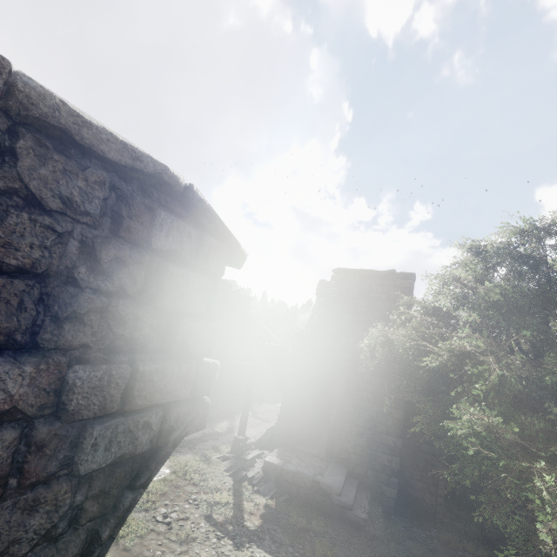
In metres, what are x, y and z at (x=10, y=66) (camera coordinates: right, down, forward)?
(-1.41, -1.11, 1.46)

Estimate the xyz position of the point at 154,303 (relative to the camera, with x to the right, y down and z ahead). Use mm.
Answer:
(-1062, 212, 2385)

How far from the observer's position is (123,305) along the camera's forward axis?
215cm

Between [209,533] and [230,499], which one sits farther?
[230,499]

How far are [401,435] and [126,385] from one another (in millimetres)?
15346

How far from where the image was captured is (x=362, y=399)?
45.1 ft

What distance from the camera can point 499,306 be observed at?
7512mm

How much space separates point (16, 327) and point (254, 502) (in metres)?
12.3

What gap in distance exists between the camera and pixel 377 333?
28.4 ft

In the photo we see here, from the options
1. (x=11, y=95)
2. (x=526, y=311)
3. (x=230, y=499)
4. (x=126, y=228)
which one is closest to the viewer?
(x=11, y=95)

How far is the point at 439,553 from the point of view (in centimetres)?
1032

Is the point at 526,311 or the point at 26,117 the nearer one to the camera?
the point at 26,117

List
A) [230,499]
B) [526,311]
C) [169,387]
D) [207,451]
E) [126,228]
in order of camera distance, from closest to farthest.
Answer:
[126,228], [169,387], [526,311], [230,499], [207,451]

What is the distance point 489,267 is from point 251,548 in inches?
438

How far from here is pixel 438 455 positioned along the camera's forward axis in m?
13.1

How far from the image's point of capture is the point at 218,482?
11.5m

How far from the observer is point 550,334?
7715 mm

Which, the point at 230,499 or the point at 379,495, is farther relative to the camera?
the point at 379,495

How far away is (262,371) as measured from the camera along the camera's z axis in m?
37.6

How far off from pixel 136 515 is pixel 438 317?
12.4 m

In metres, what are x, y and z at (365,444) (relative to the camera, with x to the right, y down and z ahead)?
(4.12, 7.90, 13.27)

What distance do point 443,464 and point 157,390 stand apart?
614 inches

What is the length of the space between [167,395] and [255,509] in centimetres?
1044
